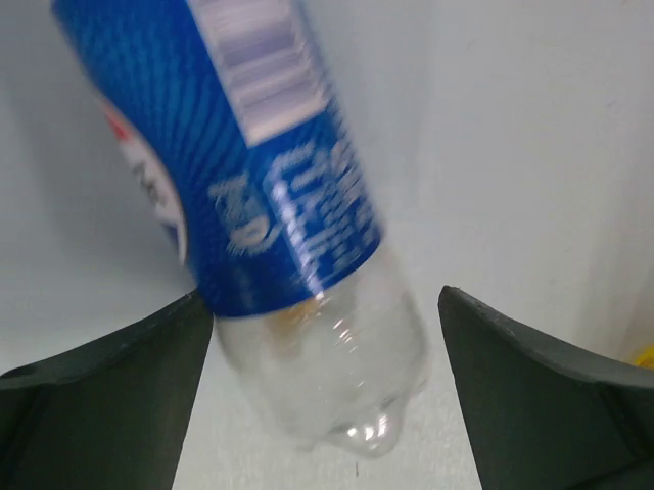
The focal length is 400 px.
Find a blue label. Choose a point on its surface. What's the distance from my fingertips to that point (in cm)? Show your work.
Where the fingertips would meet: at (325, 295), depth ≈ 14.9 cm
Blue label: at (223, 112), depth ≈ 8.4 cm
Ahead = object depth − fingertip depth = 8.4 − 14.9 = -6.5 cm
Right of the fingertips ≈ -2.1 cm
Down from the fingertips ≈ -4.6 cm
Straight-line distance = √(ahead² + right² + down²) = √((-6.5)² + (-2.1)² + (-4.6)²) = 8.2 cm
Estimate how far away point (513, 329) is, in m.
0.101
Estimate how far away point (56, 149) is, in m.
0.123
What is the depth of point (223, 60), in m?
0.080
